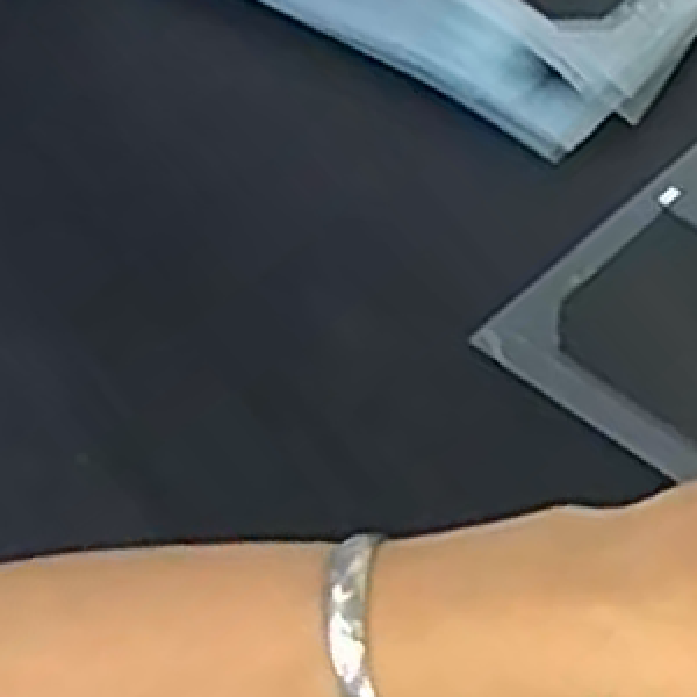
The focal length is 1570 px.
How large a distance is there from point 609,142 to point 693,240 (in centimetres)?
5.5

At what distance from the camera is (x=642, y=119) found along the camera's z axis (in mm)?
592

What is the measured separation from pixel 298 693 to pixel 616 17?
1.042 feet

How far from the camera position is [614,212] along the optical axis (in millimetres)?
566

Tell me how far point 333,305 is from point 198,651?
0.535 ft

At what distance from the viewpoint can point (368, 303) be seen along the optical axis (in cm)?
53.7

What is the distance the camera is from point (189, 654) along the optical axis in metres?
0.40

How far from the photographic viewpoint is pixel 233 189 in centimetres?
56.6

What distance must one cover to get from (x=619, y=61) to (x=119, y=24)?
20.2cm

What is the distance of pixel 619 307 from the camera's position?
53.7 centimetres

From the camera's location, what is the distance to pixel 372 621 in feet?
1.30

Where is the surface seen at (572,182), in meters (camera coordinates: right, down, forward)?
(0.083, -0.062, 0.578)

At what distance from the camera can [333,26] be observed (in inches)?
24.29

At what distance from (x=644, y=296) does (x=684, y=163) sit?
7.0 cm

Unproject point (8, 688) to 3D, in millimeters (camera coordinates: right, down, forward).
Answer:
(-82, 82, 401)

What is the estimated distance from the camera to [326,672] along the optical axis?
399mm

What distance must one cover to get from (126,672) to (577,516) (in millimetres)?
121

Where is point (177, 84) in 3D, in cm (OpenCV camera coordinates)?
(-6.6, -10.1, 60.3)
